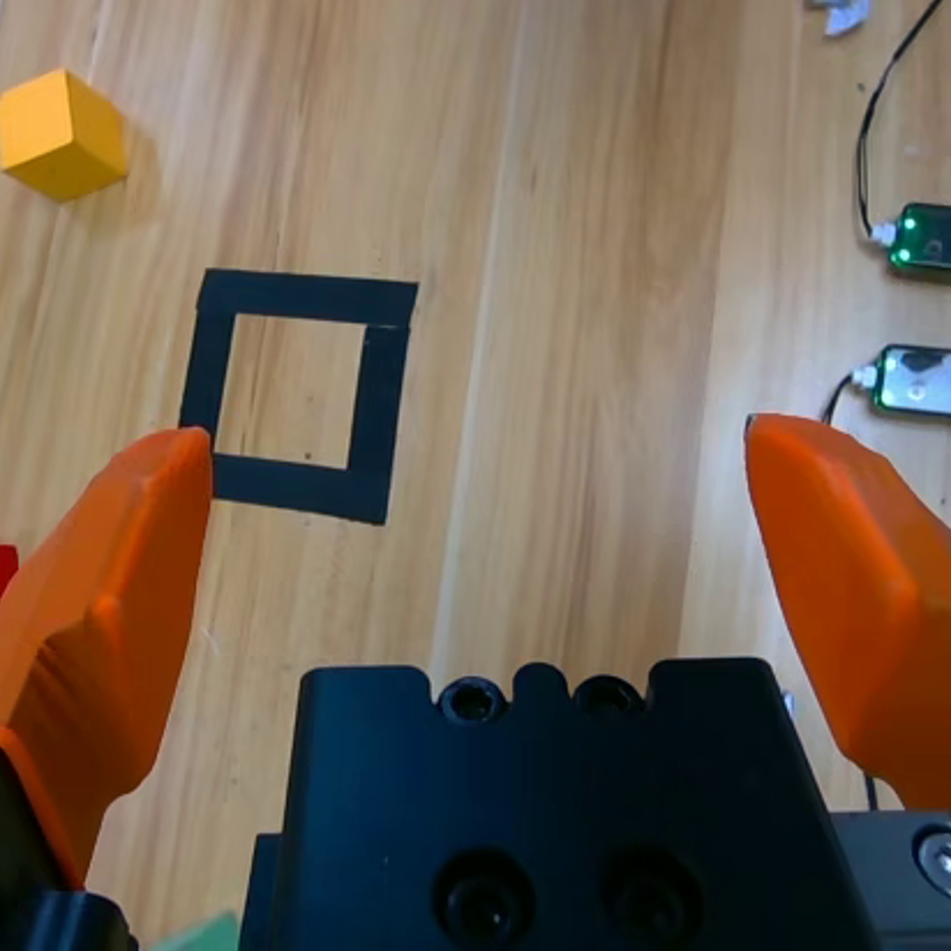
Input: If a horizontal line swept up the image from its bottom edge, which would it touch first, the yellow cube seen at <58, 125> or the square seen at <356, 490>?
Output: the square
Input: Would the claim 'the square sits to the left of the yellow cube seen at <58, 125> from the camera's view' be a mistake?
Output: yes
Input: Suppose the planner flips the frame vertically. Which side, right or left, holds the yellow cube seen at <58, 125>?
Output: left
